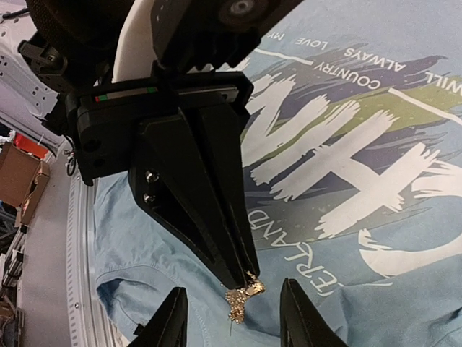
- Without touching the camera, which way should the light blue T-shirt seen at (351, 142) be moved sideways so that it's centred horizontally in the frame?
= left
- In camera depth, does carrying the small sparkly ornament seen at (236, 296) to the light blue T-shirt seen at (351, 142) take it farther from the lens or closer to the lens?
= farther
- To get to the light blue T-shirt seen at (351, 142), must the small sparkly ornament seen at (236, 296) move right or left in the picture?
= right
